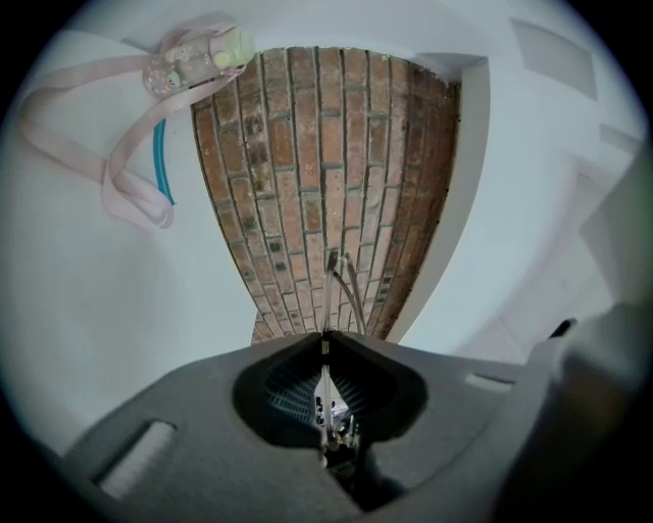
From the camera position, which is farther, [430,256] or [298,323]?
[298,323]

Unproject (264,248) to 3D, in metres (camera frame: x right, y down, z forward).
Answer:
(-0.190, -0.035, 0.458)

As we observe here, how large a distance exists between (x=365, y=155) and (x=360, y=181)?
0.068m

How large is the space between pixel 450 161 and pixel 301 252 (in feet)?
1.871

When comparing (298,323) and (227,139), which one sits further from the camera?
(298,323)

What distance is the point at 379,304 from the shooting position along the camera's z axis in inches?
29.40

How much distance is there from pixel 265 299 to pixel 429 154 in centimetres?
76.6

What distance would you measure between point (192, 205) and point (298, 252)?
12.52 inches

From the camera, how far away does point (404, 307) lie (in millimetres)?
717

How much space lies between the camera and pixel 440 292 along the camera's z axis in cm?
49.3

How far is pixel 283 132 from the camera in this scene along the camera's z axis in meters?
0.286

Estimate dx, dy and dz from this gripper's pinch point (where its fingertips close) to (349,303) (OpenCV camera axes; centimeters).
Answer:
(10.1, 15.1, 58.8)

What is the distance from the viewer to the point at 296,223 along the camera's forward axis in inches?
16.79

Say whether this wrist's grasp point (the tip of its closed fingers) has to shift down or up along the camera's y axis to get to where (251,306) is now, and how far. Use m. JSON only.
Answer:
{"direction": "down", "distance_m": 0.133}

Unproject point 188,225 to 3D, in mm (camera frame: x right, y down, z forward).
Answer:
(-298, -75, 264)

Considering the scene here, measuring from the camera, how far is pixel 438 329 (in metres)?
0.723

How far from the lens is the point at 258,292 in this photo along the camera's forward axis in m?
0.567

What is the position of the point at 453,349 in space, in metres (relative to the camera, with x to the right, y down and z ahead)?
(1.209, 0.853, 1.090)

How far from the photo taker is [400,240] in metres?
0.519

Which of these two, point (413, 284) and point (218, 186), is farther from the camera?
point (413, 284)

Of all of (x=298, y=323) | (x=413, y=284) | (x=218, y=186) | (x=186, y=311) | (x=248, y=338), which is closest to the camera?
(x=186, y=311)

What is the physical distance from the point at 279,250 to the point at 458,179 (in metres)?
0.572

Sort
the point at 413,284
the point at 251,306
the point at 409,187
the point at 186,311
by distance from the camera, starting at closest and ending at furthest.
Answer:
the point at 186,311 < the point at 409,187 < the point at 251,306 < the point at 413,284

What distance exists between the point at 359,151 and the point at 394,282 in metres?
0.539

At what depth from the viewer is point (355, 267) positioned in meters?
0.561

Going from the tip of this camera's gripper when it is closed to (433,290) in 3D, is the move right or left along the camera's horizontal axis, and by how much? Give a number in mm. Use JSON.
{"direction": "right", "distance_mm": 383}

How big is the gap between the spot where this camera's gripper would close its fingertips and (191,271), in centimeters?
34.1
